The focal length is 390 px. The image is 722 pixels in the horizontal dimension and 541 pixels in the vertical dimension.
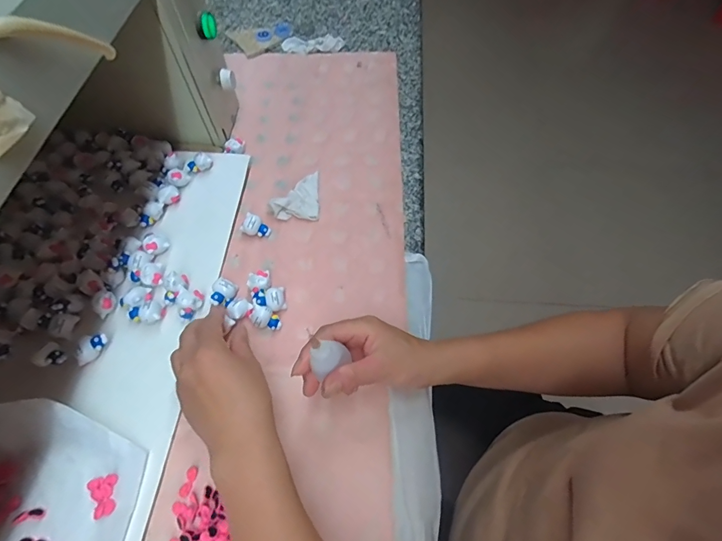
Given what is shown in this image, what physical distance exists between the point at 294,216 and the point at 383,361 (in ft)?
0.79

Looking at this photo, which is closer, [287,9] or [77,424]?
[77,424]

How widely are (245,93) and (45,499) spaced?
582 mm

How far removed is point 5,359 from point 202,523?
0.888ft

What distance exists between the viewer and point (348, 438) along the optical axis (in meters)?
0.37

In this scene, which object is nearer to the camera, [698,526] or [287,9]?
[698,526]

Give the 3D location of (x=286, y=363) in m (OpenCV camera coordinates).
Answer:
(-0.077, 0.097, 0.403)

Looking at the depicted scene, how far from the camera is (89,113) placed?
21.08 inches

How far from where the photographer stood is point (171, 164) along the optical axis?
0.51m

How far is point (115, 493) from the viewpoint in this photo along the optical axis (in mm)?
333

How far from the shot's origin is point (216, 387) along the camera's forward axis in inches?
12.29

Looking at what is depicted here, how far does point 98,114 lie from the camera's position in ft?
1.77

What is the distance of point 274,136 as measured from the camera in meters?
0.58

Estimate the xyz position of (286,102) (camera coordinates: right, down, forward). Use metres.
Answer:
(-0.119, -0.270, 0.623)

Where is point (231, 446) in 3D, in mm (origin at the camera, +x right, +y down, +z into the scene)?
(-96, 130, 287)

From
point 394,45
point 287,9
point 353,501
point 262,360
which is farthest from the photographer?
point 287,9

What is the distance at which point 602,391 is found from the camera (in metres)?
0.38

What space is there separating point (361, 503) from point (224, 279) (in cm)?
26.6

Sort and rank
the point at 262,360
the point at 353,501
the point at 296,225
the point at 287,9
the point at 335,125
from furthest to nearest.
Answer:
the point at 287,9
the point at 335,125
the point at 296,225
the point at 262,360
the point at 353,501

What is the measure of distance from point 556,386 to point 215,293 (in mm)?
366

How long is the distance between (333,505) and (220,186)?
1.303 feet

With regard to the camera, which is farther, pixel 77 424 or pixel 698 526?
pixel 77 424

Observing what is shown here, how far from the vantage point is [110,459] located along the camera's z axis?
34.6 centimetres
